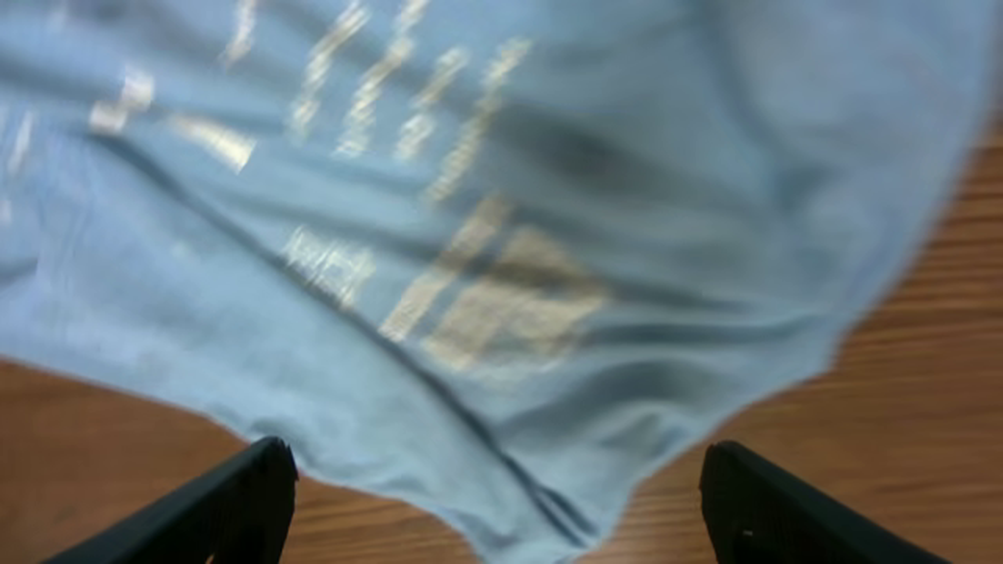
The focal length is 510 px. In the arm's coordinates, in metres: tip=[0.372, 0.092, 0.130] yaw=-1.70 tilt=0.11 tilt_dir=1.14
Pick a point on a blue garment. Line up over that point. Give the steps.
Blue garment: pixel (455, 235)
Going straight down, the gripper lands at: (533, 237)
Gap right in the picture: about -0.035 m
Gap up in the picture: about -0.001 m
Picture right, in the arm's axes = (cos(yaw), sin(yaw)) = (cos(-1.70), sin(-1.70)) = (-0.129, -0.992)
Picture up, in the arm's axes = (-sin(yaw), cos(yaw)) = (0.992, -0.129)
Move = gap right * picture right + gap up * picture up = -0.035 * (-0.129, -0.992) + (-0.001) * (0.992, -0.129) = (0.004, 0.035) m
Target = tip + move = (0.372, 0.092) + (0.004, 0.035) = (0.376, 0.127) m
Length of the move = sqrt(0.004^2 + 0.035^2) = 0.035 m
Lined up already (within 0.02 m)? 0.035 >= 0.02, so no
